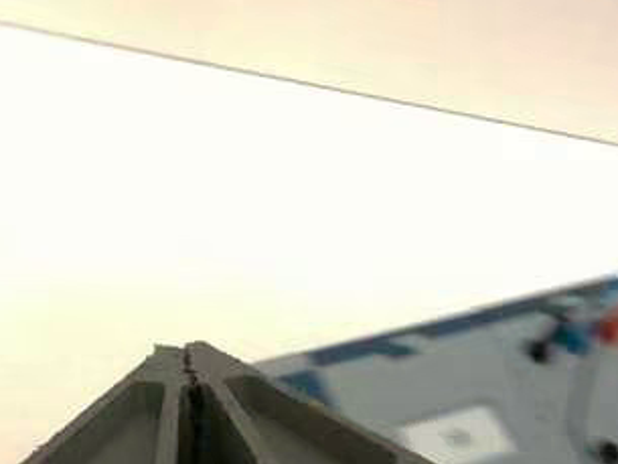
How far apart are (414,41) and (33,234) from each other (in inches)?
12.57

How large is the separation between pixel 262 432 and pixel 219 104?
0.57m

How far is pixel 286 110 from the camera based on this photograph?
2.194 ft

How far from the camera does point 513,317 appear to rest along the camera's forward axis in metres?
0.48

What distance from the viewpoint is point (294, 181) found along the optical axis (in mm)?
621

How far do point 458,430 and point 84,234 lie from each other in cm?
25.1

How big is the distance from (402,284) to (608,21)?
24.8 centimetres

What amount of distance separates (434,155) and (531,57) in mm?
99

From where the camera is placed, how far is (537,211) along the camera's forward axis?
2.207ft

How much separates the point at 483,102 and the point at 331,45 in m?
0.13

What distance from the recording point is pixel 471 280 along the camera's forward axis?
1.993ft

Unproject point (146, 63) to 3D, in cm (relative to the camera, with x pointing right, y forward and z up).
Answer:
(-12.4, 65.9, 12.8)

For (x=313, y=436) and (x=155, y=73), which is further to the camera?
(x=155, y=73)

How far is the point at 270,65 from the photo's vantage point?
68.3 cm

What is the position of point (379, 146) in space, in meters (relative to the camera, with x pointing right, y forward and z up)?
(0.048, 0.671, 0.063)

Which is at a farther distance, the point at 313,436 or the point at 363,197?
the point at 363,197

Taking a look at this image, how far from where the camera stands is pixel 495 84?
0.70 metres

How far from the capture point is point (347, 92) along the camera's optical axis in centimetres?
70.3

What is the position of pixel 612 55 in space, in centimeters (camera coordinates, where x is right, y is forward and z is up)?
(21.3, 69.0, 12.8)

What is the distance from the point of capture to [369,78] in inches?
27.39
